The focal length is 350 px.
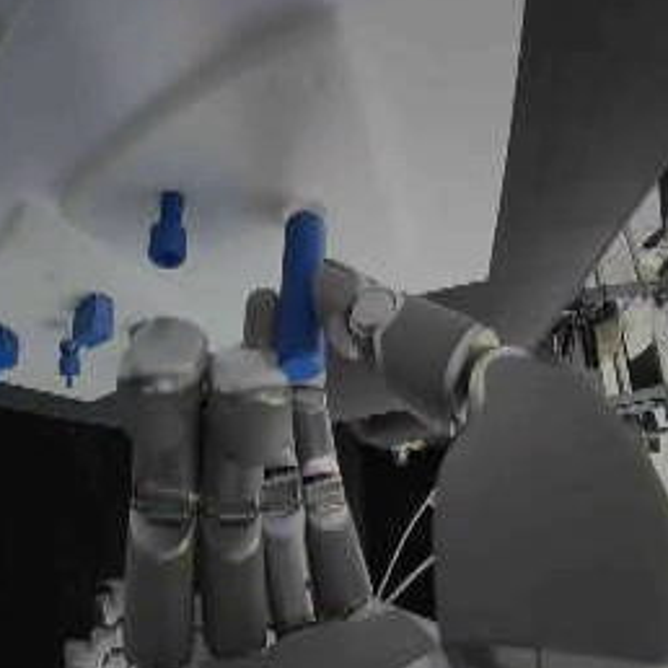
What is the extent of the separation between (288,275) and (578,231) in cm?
16.7

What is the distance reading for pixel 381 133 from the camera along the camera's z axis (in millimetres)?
113

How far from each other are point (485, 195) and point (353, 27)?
0.291ft

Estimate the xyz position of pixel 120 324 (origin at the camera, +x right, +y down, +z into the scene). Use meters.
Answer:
(-0.131, -0.009, 0.196)

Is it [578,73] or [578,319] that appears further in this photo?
[578,319]

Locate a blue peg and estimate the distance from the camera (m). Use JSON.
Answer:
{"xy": [299, 291], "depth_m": 0.122}

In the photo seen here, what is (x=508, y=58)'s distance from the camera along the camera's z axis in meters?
0.088

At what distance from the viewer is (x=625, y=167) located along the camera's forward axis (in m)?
0.124

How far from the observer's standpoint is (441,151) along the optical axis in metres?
0.122

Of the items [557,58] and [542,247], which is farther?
[542,247]

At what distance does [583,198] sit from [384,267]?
11.1 centimetres

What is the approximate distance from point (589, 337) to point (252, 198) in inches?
56.36

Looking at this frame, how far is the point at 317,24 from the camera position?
0.264 ft

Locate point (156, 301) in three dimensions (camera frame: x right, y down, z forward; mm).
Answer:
(-98, -17, 183)

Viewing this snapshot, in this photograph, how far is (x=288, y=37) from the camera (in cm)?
8.2

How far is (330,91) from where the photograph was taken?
0.316ft

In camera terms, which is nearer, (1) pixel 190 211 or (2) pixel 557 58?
(2) pixel 557 58

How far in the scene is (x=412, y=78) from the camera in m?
0.096
